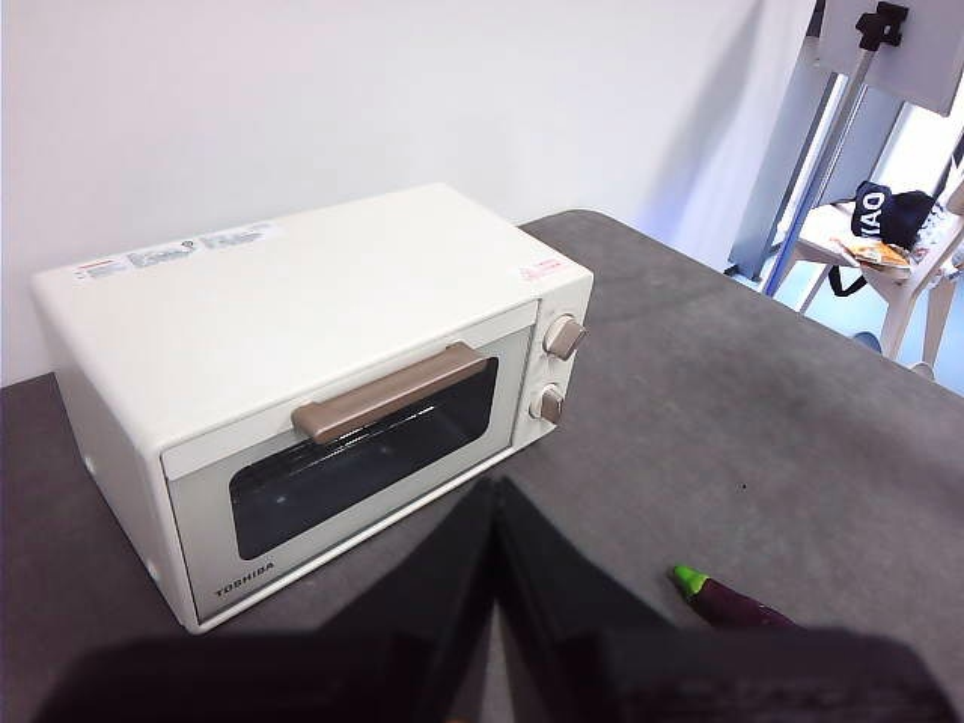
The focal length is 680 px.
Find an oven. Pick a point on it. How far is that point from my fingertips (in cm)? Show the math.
Where the fingertips would meet: pixel (498, 526), depth ≈ 12.3 cm
Oven: pixel (318, 378), depth ≈ 41.4 cm
Forward = object depth - fingertip depth = 41.4 - 12.3 = 29.1 cm
Right of the fingertips ≈ -10.7 cm
Down from the fingertips ≈ -2.0 cm
Distance = √(forward² + right² + down²) = √(29.1² + (-10.7)² + (-2.0)²) = 31.1 cm
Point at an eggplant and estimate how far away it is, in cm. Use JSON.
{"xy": [726, 601], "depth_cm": 53.3}
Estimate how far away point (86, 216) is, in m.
0.645
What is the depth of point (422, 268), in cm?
53.4
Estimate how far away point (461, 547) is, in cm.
9.9
